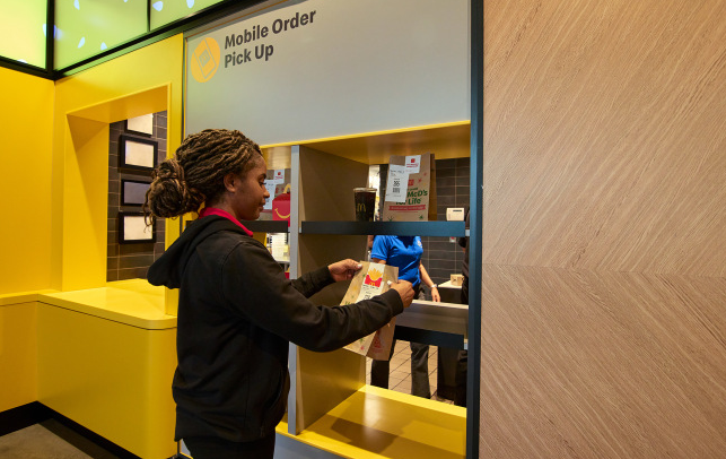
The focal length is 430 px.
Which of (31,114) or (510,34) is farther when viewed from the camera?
(31,114)

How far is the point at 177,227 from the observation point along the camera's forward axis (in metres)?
2.51

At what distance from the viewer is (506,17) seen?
1456 mm

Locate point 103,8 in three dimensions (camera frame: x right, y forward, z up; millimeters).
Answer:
(-1780, 2969, 1510)

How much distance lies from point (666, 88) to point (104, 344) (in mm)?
2976

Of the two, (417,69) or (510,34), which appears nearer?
(510,34)

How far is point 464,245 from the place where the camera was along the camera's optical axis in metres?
2.25

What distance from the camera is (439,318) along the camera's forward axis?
7.02ft

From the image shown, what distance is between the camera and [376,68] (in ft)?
6.21

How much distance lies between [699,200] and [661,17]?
523 millimetres

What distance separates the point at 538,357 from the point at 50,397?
3.35 metres

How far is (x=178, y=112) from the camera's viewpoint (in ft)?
8.38

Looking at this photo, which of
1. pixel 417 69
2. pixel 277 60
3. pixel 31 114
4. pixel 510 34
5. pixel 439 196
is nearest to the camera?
pixel 510 34

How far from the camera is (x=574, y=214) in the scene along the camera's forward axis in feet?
4.43

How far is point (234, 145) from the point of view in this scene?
1359mm

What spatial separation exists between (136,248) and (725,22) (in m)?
4.13

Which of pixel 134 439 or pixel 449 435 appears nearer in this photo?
pixel 449 435

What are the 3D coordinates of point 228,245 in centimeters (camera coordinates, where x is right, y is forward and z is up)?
(-37, 120, -5)

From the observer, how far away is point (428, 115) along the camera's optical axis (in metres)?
1.75

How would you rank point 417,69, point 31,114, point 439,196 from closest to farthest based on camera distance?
point 417,69 < point 31,114 < point 439,196

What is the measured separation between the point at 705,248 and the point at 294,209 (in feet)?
4.90

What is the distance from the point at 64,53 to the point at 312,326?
3.34 meters

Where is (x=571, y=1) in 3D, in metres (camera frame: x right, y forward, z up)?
(0.64, 1.35, 0.69)
